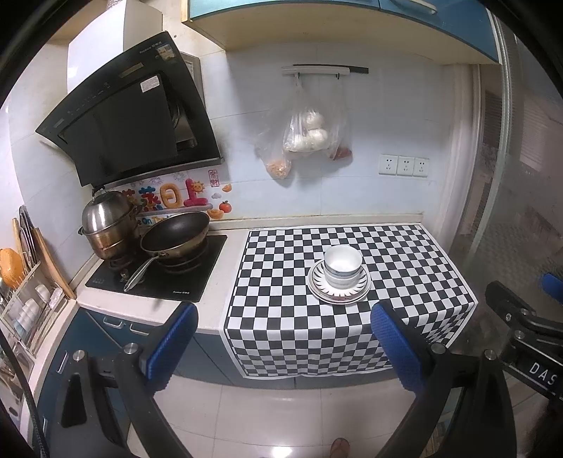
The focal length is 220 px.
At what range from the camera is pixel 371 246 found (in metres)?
0.86

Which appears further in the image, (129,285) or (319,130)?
(319,130)

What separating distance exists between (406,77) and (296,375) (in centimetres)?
130.1

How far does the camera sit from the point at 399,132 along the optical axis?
0.75 m

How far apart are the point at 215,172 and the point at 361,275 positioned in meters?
0.73

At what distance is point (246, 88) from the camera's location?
68.8 centimetres

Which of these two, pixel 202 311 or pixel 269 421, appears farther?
pixel 269 421

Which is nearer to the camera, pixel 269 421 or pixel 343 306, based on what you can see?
pixel 343 306

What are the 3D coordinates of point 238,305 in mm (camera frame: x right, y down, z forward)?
(-139, 214, 652)

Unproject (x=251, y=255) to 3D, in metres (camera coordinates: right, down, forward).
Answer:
(-0.126, 0.071, 0.862)

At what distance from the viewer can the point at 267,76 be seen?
65.9cm

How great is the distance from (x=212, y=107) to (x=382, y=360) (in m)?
1.20

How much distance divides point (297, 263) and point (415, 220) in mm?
689

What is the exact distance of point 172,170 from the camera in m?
0.83

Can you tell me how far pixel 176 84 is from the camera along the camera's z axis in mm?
486

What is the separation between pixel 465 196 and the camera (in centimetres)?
68.9

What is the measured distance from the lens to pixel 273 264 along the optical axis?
81.1 centimetres

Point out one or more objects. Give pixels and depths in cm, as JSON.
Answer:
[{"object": "black cooktop", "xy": [210, 257], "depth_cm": 87.1}, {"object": "steel pot", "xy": [105, 221], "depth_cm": 70.1}, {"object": "dark frying pan", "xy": [175, 236], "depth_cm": 88.8}, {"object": "slanted black range hood", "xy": [130, 123], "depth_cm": 54.6}]
